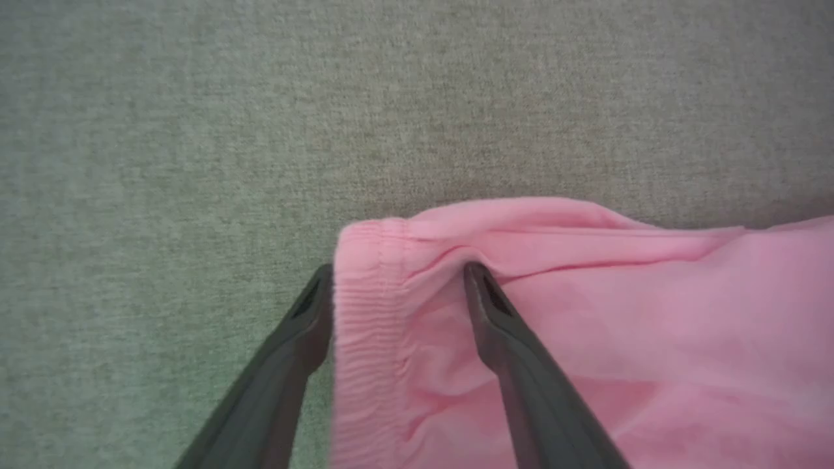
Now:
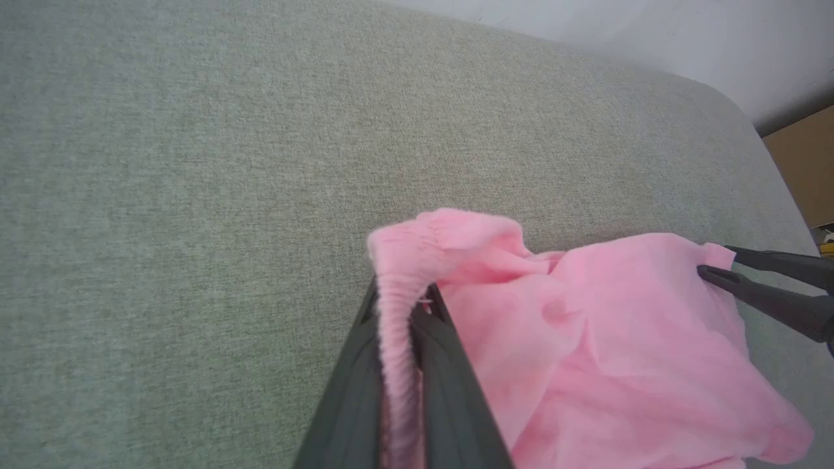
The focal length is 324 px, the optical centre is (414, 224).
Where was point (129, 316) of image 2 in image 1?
[164, 309]
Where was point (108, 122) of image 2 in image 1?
[104, 36]
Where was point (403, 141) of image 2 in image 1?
[517, 45]
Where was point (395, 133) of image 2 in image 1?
[505, 30]
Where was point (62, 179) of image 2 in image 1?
[62, 126]
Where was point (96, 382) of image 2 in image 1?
[139, 383]
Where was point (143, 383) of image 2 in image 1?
[190, 387]
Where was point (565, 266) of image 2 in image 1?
[741, 256]
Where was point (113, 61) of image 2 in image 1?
out of view
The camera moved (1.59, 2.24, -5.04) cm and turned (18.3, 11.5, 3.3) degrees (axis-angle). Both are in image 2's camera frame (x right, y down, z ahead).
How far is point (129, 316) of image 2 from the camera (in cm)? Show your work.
Match in image 1: (164, 309)
Lens distortion: too large to triangulate
Depth by eye ≈ 11.6 cm
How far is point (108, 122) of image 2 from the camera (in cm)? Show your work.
Match in image 1: (104, 36)
Lens distortion: too large to triangulate
Depth by eye ≈ 14.2 cm
